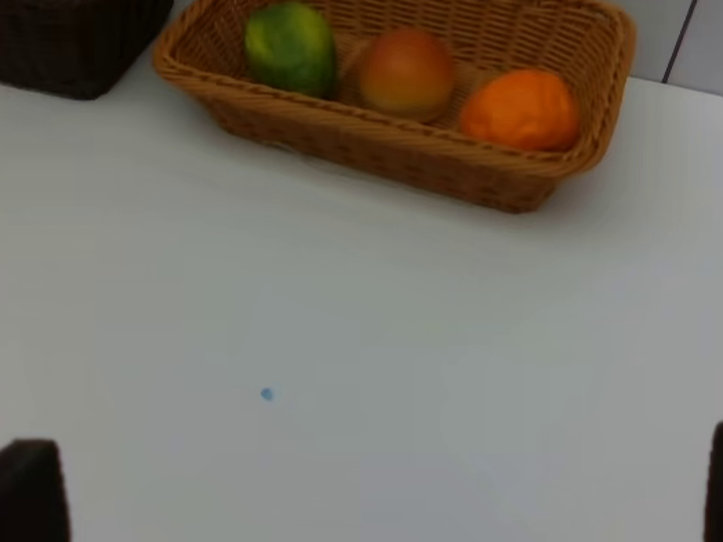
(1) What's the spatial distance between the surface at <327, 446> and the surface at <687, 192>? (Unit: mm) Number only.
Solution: 304
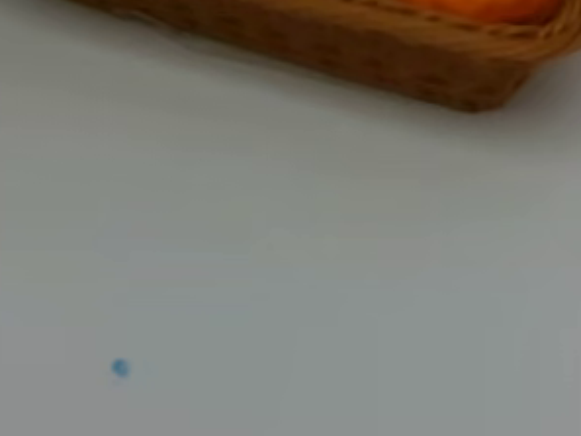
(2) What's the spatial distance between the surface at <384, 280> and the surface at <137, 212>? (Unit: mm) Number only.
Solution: 104
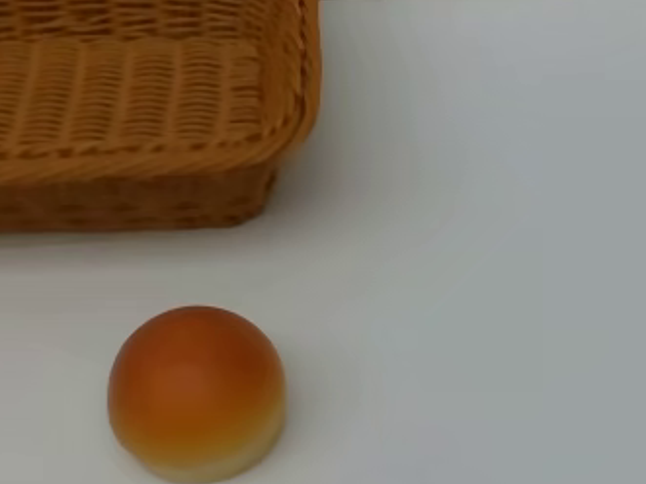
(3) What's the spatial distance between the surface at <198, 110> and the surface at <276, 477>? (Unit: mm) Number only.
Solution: 211
